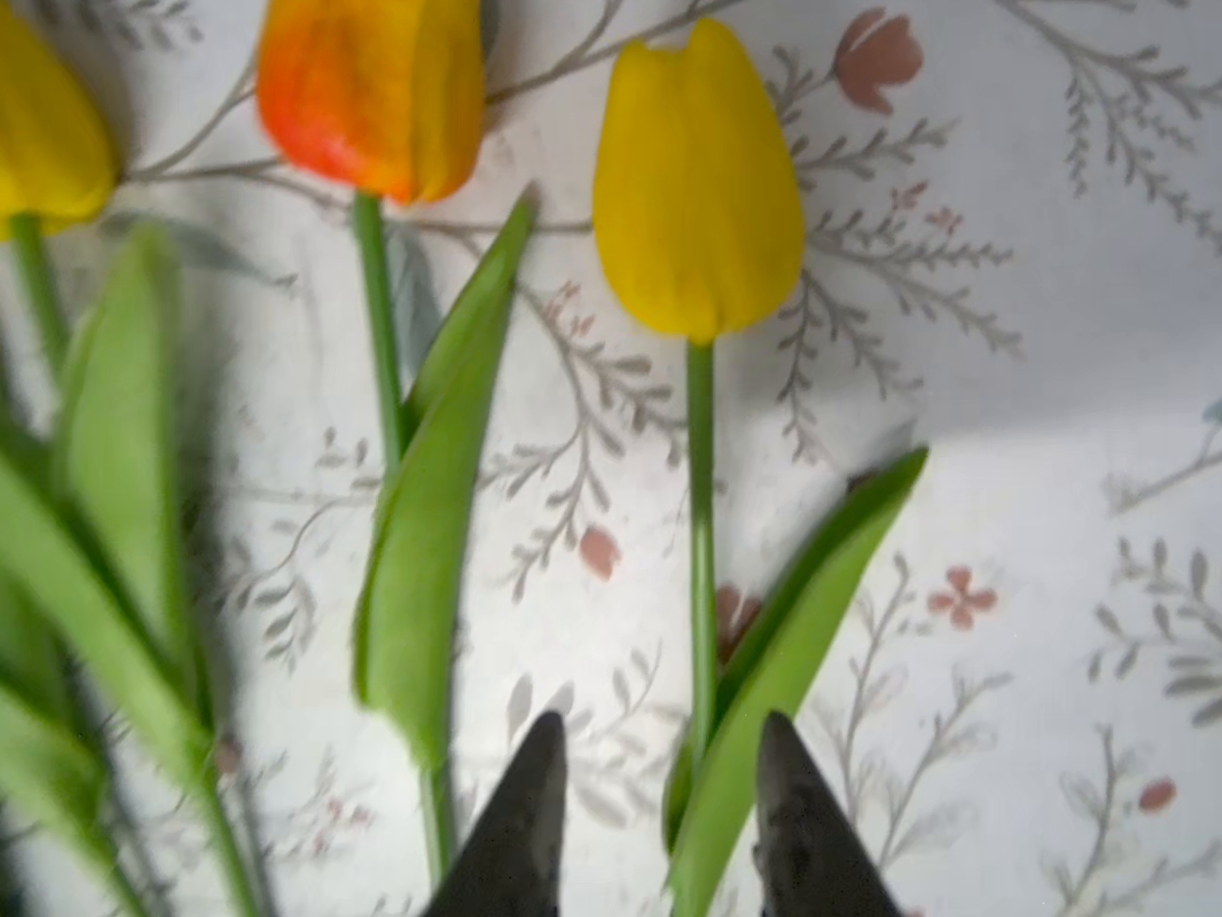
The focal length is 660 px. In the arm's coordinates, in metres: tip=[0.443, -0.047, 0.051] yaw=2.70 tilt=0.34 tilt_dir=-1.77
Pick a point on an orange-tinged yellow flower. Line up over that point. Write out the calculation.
Orange-tinged yellow flower: at (368, 74)
Spot straight below the gripper: (688, 627)
Offset right in the image ≈ -0.046 m
Offset up in the image ≈ 0.091 m
Image right, in the arm's axes = (cos(yaw), sin(yaw)) = (cos(2.70), sin(2.70)) = (-0.904, 0.427)
Image up, in the arm's axes = (-sin(yaw), cos(yaw)) = (-0.427, -0.904)
Move = offset right · image right + offset up · image up = -0.046 · (-0.904, 0.427) + 0.091 · (-0.427, -0.904) = (0.003, -0.102) m
Goal = tip + move = (0.443, -0.047) + (0.003, -0.102) = (0.446, -0.149) m
Length of the move = √(0.003² + (-0.102)²) = 0.102 m
Lined up to begin with (within 0.02 m)? 0.102 ≥ 0.02, so no
